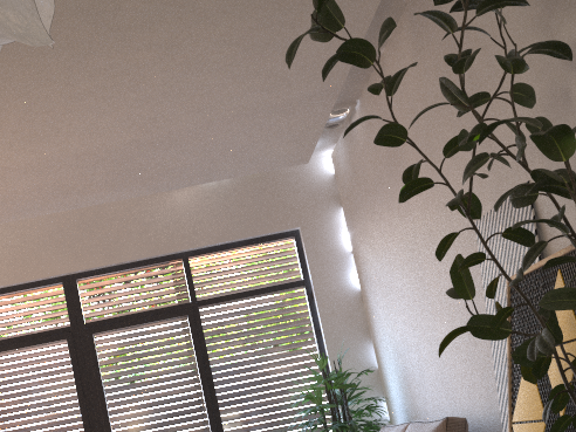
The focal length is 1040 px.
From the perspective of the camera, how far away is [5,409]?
956cm

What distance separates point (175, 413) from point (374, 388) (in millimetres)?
1903

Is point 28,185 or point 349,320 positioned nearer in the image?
point 28,185

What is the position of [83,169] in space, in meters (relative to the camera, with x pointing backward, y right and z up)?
(-8.38, -1.65, 0.38)

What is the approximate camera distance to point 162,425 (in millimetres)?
9687

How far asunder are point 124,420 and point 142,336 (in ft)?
2.72

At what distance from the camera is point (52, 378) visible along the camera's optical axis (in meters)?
9.68

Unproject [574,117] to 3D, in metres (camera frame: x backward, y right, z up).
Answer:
(-4.81, 1.25, 0.42)

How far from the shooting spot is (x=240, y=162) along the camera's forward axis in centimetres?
928

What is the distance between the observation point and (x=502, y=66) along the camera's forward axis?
395 cm

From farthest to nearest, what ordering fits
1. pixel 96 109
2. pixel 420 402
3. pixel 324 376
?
pixel 324 376 > pixel 420 402 > pixel 96 109

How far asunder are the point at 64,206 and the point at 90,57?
11.0 feet

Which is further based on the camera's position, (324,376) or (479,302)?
(324,376)

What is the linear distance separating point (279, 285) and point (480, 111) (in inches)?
173

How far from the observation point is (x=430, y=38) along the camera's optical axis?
663cm

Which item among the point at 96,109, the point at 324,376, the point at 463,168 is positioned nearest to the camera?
the point at 463,168

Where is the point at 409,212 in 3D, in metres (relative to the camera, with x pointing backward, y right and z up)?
(-7.80, 0.88, 0.02)

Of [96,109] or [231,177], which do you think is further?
[231,177]

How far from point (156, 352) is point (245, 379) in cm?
89

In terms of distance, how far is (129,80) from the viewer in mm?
6727

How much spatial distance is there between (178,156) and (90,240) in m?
1.70

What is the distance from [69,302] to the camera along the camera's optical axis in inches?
385

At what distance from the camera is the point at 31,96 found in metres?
6.59
